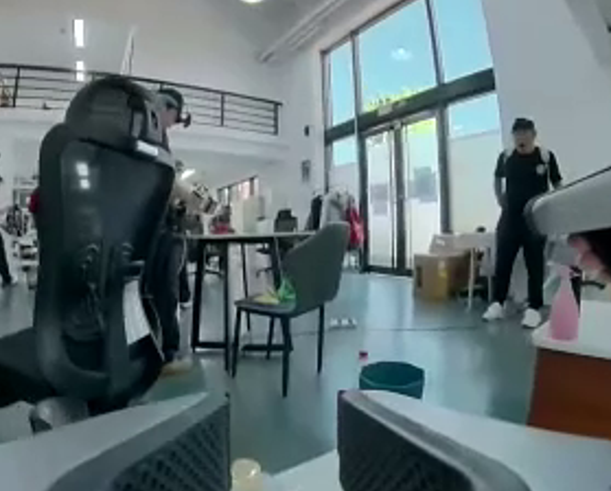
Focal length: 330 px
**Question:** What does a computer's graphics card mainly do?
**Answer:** It produces the images that are shown on the screen.

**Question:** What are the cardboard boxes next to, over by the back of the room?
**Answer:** The glass doors

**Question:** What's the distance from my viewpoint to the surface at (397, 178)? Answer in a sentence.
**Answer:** I'd say 4.63 m.

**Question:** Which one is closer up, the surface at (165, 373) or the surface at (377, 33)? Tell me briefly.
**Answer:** the surface at (165, 373)

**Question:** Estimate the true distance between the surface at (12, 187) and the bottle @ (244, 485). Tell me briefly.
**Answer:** About 5.25 m.

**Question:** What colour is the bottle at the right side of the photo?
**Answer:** The bottle on the right is pink.

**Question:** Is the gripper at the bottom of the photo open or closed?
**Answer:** The gripper is open, with a gap between its two jaws.

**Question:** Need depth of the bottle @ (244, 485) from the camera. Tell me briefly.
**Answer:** Depth: 0.24 m.

